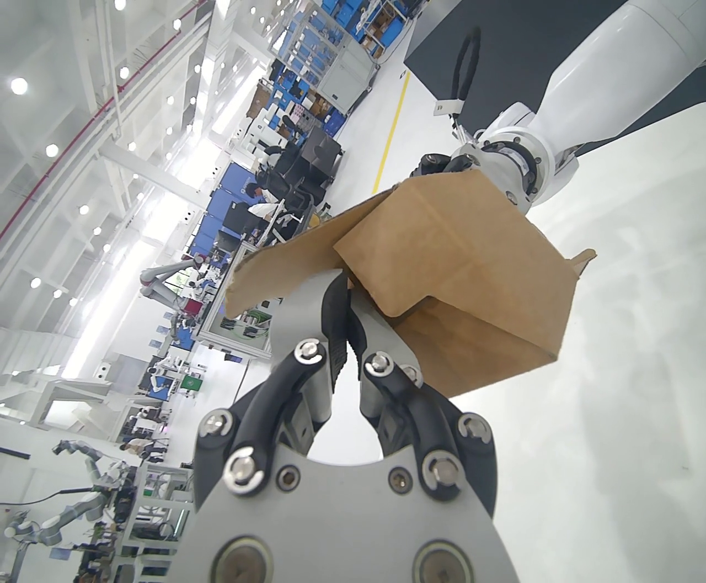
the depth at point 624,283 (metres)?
Point 624,283 sits about 0.342 metres away.
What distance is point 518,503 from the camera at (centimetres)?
Looks like 34.3 centimetres.
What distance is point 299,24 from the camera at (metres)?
About 4.546 metres from the camera.
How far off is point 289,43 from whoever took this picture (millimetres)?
Roughly 4791 millimetres.
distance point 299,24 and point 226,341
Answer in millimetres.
Estimated: 5760 millimetres.
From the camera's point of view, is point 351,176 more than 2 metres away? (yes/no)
Yes.
